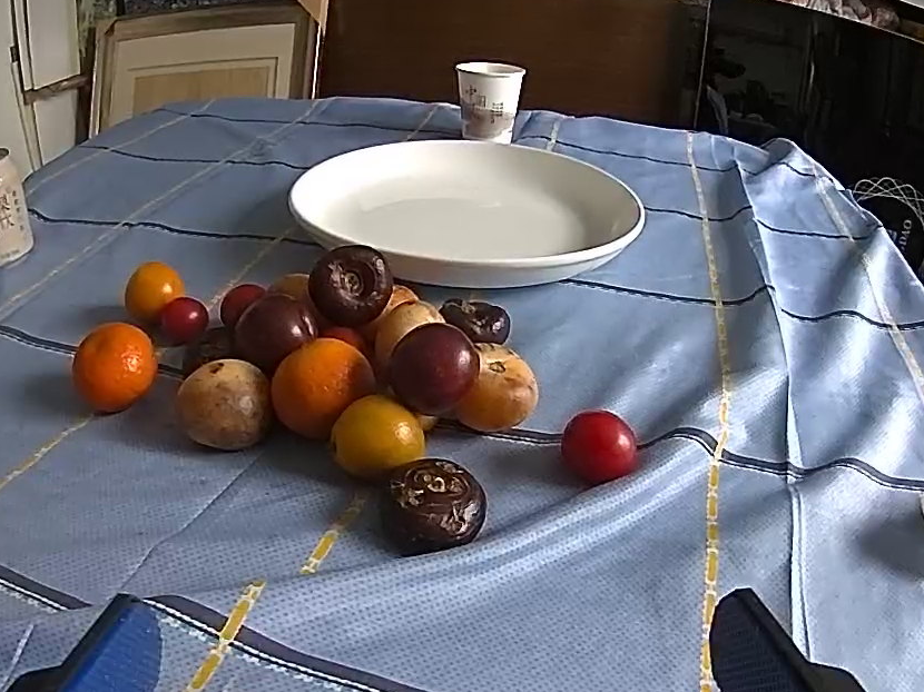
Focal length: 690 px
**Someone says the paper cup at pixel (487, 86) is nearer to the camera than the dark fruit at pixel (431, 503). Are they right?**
No.

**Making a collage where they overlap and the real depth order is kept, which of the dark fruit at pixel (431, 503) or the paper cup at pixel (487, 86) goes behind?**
The paper cup.

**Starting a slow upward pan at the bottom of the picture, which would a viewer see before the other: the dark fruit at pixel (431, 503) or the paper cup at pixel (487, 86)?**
The dark fruit.

